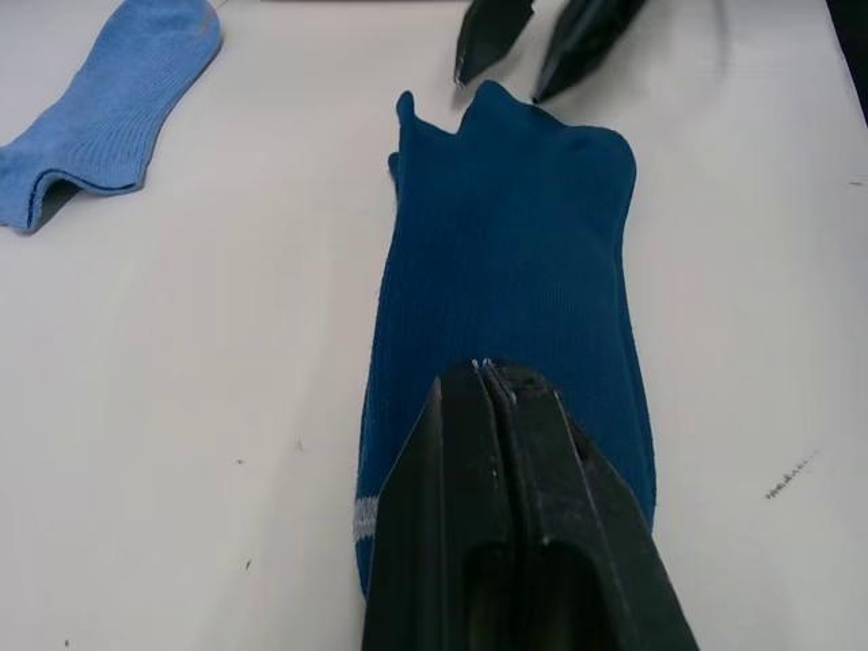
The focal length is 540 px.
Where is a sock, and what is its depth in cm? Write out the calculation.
Location: (505, 270)
Edges: (375, 339), (628, 322)
Size in the image = √((628 − 375)² + (339 − 322)²) = 254 px
Actual size ≈ 7.2 cm
Depth = focal length × actual size / size in the image = 540 × 7.2 / 254 = 15.3 cm
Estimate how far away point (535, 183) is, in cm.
19.0
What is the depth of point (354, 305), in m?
0.176
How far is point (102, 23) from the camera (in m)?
0.401
